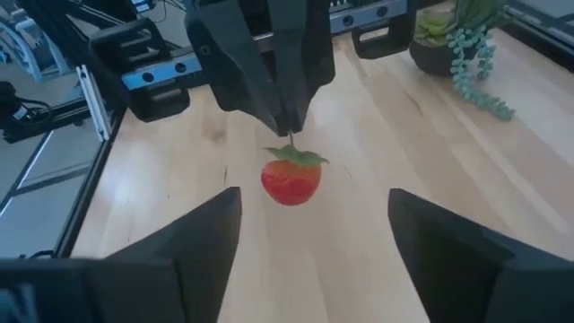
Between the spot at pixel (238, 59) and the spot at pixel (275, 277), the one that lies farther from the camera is the spot at pixel (275, 277).
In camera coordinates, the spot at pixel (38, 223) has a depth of 1.642 m.
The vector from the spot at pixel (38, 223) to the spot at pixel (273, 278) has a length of 1.956 m.
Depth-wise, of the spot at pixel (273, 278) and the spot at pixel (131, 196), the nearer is the spot at pixel (273, 278).
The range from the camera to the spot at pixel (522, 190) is 0.286 m.
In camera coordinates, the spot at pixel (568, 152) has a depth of 0.300 m.
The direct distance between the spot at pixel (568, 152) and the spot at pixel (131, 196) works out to 0.540 m.
